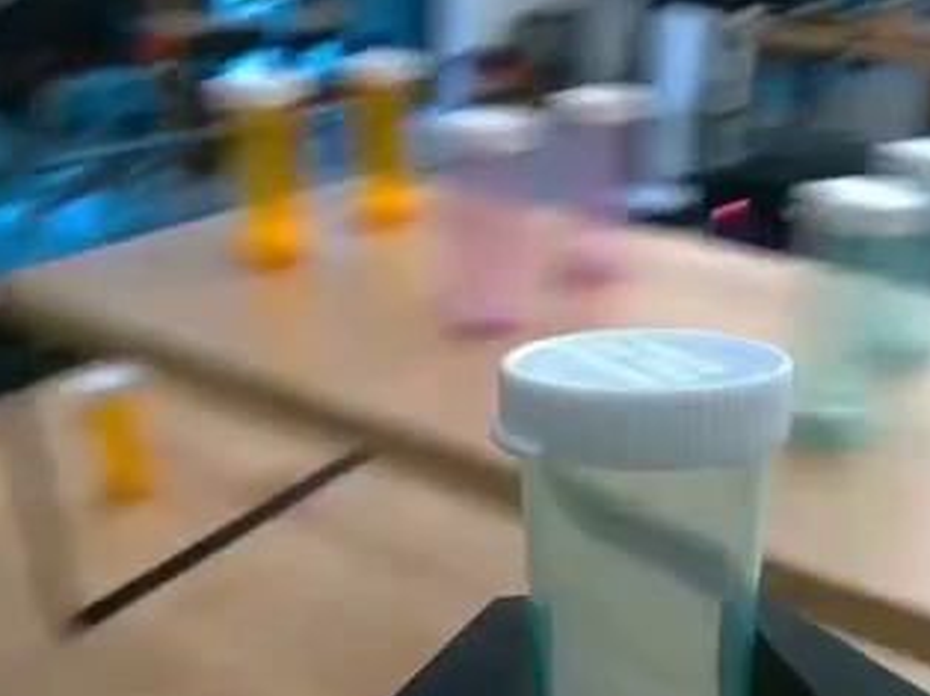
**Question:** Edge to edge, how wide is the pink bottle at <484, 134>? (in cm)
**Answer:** Approximately 2.7 cm.

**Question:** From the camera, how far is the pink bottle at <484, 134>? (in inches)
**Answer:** Approximately 10.3 in.

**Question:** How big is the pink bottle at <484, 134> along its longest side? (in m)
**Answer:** Approximately 0.065 m.

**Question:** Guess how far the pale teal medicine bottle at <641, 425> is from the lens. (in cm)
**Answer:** Approximately 8.1 cm.

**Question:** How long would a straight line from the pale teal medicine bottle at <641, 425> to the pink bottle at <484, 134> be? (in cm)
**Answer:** Approximately 20.3 cm.

